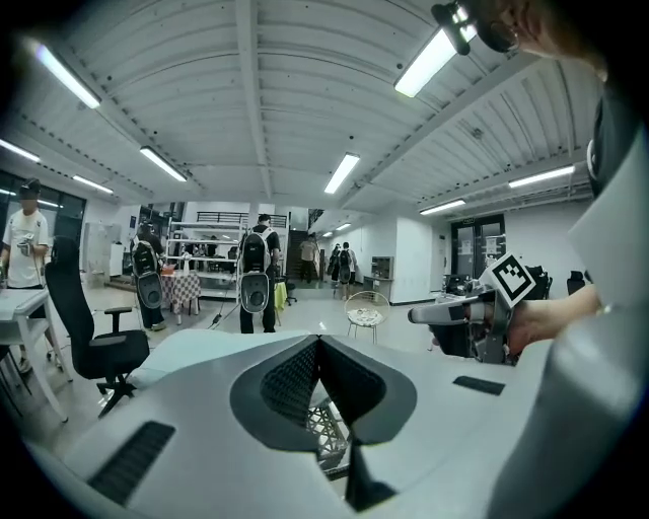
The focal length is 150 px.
Q: depth from camera for the point at (292,315)
A: 9.6 ft
Q: What is the distance between the camera and the point at (339,156)?
A: 7.6 ft
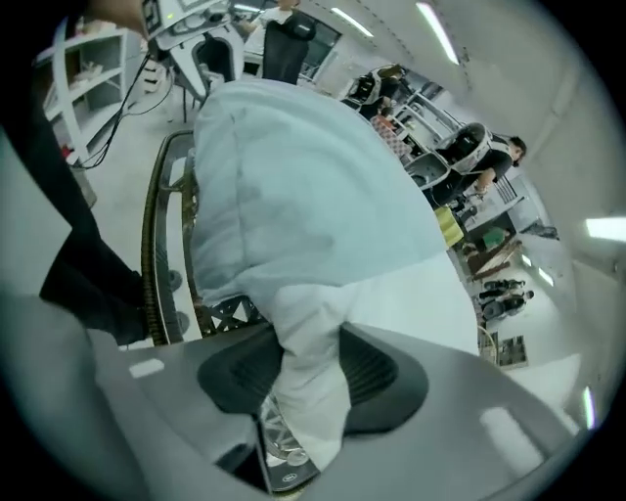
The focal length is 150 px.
Q: depth from camera for the point at (400,147)
A: 6.2 ft
Q: What is the distance between the camera and the point at (186,199)?
A: 0.6 ft
